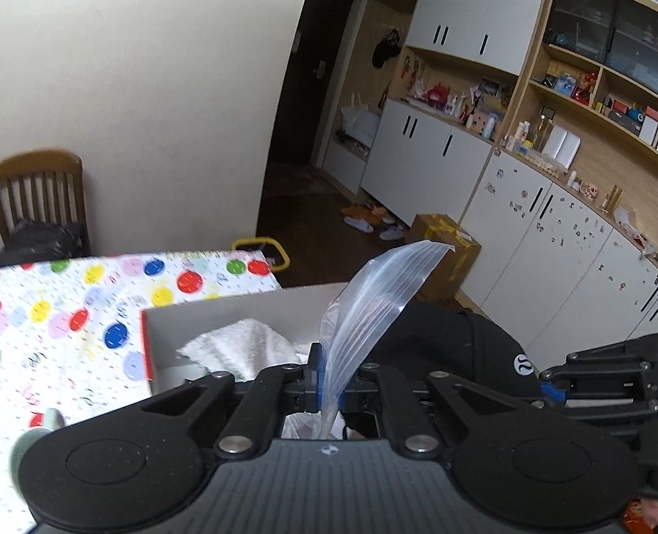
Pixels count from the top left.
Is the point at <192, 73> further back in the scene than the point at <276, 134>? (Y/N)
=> N
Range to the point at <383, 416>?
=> about 7 centimetres
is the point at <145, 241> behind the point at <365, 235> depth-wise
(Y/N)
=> N
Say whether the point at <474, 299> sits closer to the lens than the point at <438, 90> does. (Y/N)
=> Y
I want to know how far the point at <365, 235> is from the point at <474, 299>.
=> about 92 centimetres
